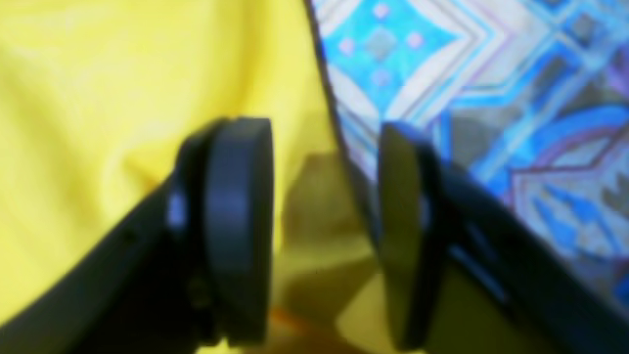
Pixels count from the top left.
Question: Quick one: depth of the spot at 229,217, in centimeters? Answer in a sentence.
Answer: From where the picture was taken, the spot at 229,217 is about 8 cm away.

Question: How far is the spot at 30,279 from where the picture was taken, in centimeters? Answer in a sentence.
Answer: From the lens, the spot at 30,279 is about 16 cm away.

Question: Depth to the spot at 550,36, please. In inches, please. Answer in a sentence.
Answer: The range from the camera to the spot at 550,36 is 5 in.

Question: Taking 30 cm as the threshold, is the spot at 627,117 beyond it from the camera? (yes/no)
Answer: No

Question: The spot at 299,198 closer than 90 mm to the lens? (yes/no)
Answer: No

